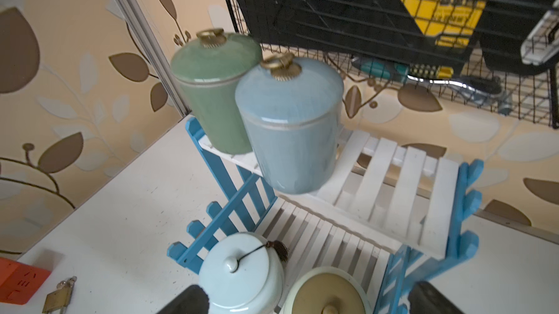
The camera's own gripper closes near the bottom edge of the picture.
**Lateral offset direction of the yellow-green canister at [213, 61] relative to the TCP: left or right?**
left

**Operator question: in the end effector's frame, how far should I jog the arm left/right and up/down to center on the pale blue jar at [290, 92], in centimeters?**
left by 1.1 cm, then up by 7.2 cm

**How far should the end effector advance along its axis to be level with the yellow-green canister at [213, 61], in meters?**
0.128 m

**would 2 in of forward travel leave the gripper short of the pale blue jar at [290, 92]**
yes

